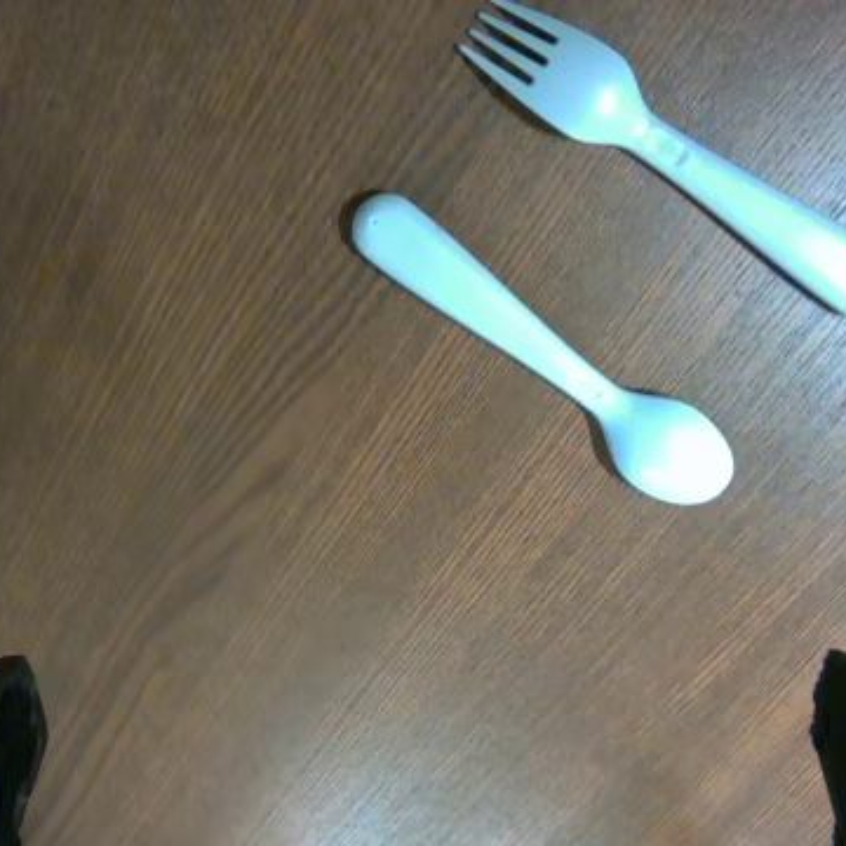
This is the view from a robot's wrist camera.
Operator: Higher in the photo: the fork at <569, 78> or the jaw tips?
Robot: The fork at <569, 78> is higher in the photo.
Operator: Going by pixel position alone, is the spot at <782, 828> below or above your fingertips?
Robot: In the image, the spot at <782, 828> is below the fingertips.
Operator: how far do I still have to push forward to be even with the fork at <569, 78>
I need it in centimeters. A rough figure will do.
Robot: Looks like 17 centimeters.
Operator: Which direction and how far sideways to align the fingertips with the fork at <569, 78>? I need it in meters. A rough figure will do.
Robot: Estimate: 0.04 meters to the right.
